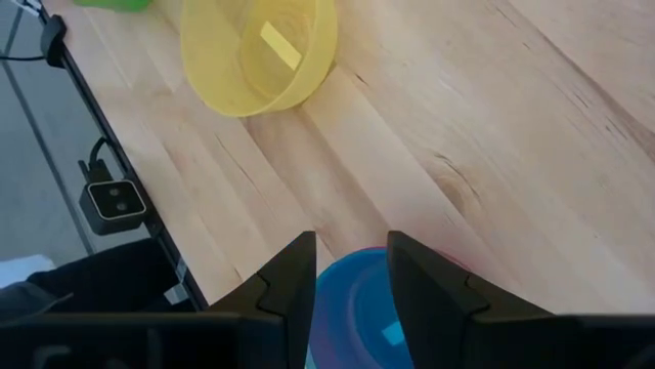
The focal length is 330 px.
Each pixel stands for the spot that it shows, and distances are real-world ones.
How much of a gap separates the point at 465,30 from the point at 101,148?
38.2cm

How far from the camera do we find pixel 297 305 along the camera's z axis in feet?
0.226

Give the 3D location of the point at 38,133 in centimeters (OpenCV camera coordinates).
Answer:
(-182.5, -33.7, 209.0)

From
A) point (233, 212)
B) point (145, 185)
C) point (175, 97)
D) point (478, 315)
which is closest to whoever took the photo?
point (478, 315)

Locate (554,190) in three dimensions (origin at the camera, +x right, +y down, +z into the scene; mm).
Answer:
(122, 2, 175)

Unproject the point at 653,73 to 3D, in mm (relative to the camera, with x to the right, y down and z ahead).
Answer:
(152, -53, 153)

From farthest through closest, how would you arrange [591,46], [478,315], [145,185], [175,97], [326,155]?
1. [145,185]
2. [175,97]
3. [326,155]
4. [591,46]
5. [478,315]

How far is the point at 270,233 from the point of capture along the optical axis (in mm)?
271

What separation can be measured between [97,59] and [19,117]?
8.400 feet

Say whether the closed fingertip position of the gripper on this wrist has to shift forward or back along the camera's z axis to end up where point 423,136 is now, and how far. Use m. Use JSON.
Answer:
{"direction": "forward", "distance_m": 0.097}

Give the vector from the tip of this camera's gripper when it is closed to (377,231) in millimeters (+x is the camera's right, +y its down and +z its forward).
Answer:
(25, 12, 117)

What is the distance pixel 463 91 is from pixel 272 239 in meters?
0.175

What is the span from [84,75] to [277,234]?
324 millimetres

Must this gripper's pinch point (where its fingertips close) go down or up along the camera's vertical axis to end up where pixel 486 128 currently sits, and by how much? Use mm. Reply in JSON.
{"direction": "up", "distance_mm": 52}

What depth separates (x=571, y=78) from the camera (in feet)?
0.549

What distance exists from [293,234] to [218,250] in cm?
8.6

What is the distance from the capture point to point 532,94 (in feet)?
0.578

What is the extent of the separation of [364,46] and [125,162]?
0.292 metres

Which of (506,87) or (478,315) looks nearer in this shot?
(478,315)

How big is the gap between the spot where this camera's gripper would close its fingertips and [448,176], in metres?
0.114

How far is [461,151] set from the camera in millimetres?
196

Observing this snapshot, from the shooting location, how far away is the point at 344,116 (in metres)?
0.231

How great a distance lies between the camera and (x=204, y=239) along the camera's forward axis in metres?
0.309

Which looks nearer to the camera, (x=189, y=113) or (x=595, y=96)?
(x=595, y=96)

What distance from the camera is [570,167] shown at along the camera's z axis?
170mm

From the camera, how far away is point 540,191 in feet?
0.583

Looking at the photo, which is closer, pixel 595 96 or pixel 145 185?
pixel 595 96
